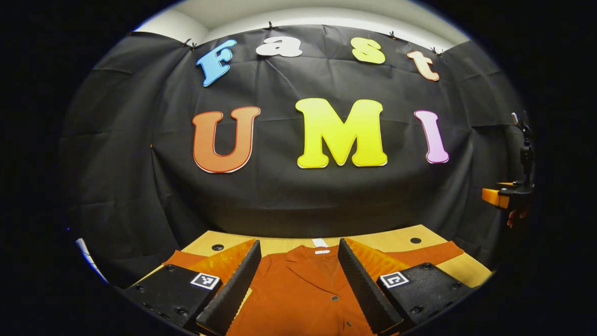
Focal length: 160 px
What distance is the wooden table at <394, 240> from the camera at (centimeters)? about 46.9 centimetres
quick q: the black cloth wall at <303, 191> farther from cam than the rust-orange buttoned shirt at <303, 292>? yes
How far is the spot at pixel <403, 231> from me, looking through this camera (centimeters)? about 52.5 centimetres
please estimate depth for the spot at pixel <209, 213>
(Unit: centimeters) about 60.3 centimetres
camera to the spot at pixel <232, 85> distance pls
(Unit: centimeters) about 58.0 centimetres
Are the camera and the spot at pixel <415, 128> separated by more than 100 centimetres? no
Tell me how far into the scene the spot at pixel <311, 108> sits, measured from the camera. (Unit: centimeters) about 54.9 centimetres
